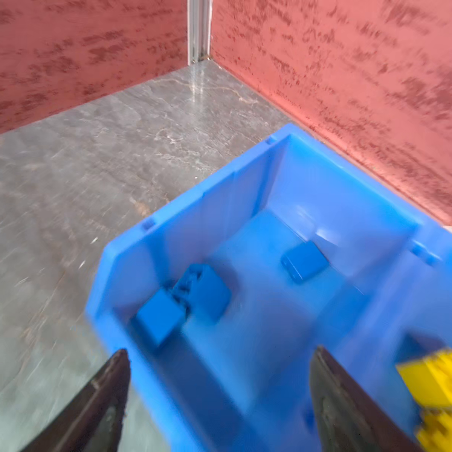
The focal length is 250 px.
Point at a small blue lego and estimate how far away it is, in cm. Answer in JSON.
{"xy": [161, 314], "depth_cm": 22.1}
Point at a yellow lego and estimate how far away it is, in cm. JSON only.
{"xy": [442, 385], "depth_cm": 20.4}
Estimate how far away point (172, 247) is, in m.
0.216
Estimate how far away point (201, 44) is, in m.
0.554
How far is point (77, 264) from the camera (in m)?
0.278
